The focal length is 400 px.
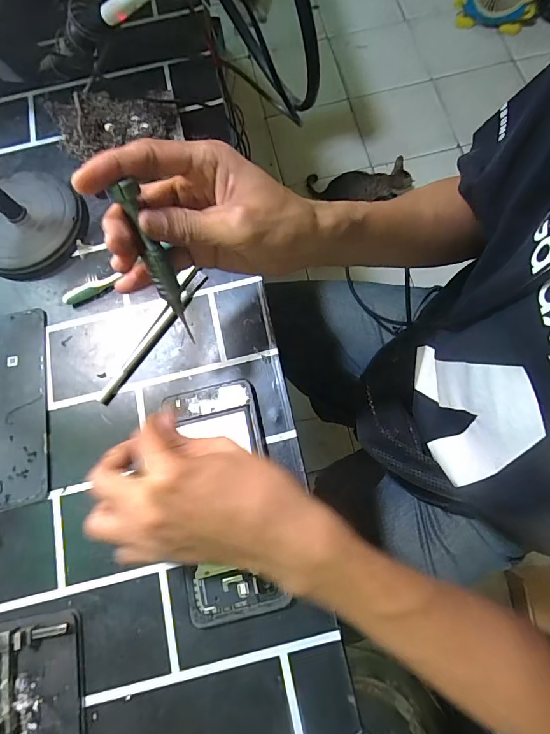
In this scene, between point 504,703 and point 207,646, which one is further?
point 207,646

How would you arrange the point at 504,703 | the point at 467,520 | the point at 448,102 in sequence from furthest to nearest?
the point at 448,102 → the point at 467,520 → the point at 504,703

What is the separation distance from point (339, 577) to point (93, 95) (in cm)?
45.7

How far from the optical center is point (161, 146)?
0.708 feet

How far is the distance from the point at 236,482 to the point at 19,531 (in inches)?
8.39

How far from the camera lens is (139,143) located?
210 millimetres

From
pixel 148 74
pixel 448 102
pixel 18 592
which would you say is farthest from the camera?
pixel 448 102

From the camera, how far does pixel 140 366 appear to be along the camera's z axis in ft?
1.149

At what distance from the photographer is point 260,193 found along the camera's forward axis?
0.236 meters

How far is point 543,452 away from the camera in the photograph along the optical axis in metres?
0.272

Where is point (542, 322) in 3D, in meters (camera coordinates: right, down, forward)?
(0.170, -0.029, 0.245)

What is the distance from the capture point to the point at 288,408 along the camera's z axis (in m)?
0.329

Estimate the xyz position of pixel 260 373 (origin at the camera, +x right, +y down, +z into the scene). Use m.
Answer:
(-0.011, 0.004, 0.338)

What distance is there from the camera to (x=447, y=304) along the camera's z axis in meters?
0.423

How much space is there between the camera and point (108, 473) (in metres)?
0.247

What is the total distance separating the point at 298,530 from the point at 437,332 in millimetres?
295

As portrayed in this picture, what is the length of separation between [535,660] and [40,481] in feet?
1.213

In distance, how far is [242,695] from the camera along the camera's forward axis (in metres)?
0.283

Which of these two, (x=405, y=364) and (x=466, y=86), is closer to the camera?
(x=405, y=364)

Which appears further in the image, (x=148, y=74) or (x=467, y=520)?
(x=467, y=520)

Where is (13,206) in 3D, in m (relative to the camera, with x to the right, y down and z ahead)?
(-0.232, -0.143, 0.361)

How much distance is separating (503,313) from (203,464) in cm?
23.9

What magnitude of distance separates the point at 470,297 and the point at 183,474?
0.296 m
